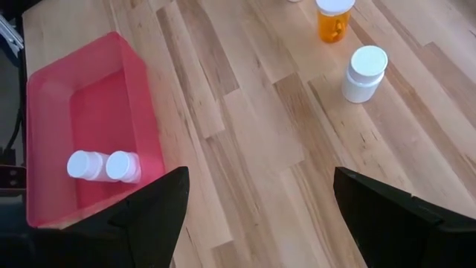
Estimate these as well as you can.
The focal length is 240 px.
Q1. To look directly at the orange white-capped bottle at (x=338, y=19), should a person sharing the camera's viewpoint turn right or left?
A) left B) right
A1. B

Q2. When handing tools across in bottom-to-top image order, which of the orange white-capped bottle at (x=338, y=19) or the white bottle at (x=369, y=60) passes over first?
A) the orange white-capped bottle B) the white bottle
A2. B

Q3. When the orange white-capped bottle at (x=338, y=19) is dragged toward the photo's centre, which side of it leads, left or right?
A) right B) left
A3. B

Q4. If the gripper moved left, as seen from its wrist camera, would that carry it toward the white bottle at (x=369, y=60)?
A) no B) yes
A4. A

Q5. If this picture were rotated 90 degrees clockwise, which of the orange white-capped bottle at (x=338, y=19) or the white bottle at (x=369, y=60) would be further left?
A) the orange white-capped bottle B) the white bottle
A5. B

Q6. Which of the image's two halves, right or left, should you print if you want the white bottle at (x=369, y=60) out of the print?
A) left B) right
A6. A

